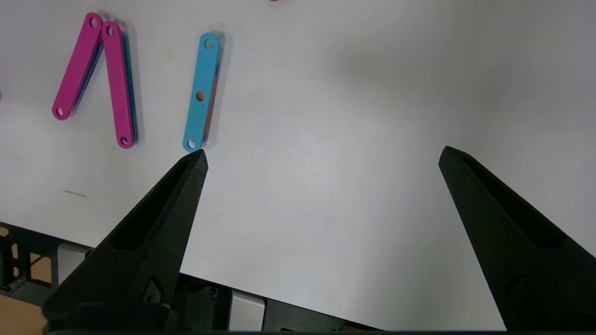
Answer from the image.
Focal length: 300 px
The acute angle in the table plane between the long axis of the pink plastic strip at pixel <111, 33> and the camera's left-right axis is 89°.
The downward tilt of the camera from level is 71°.
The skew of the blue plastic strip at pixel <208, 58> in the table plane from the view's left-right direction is 74°.
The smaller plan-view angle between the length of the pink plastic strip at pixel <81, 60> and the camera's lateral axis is 53°.
